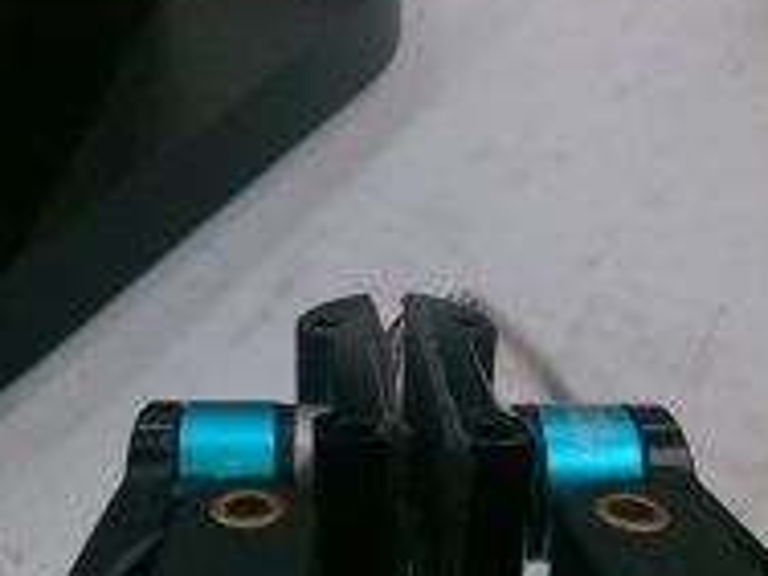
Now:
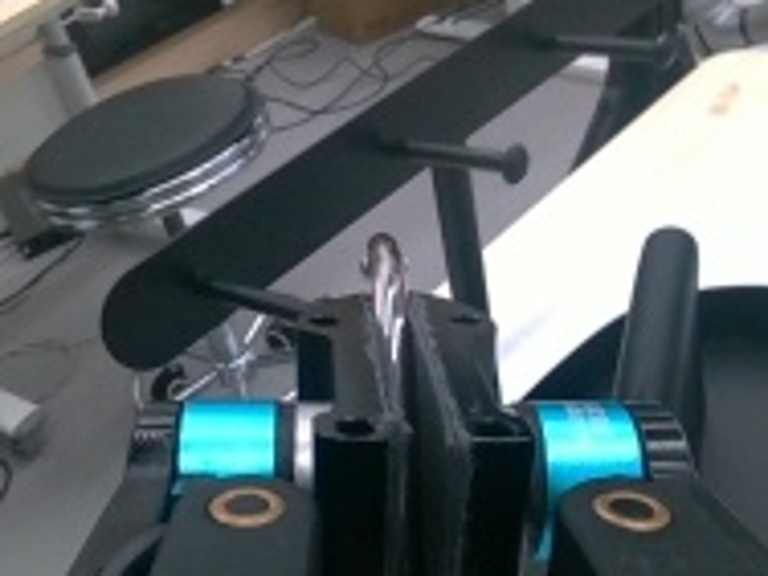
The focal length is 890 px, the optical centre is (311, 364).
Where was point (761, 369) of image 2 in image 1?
out of view
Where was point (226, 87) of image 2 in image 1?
out of view
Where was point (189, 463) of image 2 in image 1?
on the gripper
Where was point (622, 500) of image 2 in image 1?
on the gripper
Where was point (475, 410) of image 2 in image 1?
on the gripper
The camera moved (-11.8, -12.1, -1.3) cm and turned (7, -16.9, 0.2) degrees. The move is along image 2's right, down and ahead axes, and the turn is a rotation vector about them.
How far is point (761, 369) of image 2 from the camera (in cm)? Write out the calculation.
Same point in image 1: out of view, so can't triangulate
Estimated depth ≈ 38.1 cm
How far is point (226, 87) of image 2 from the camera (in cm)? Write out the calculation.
Same point in image 1: out of view, so can't triangulate
Estimated depth ≈ 111.9 cm
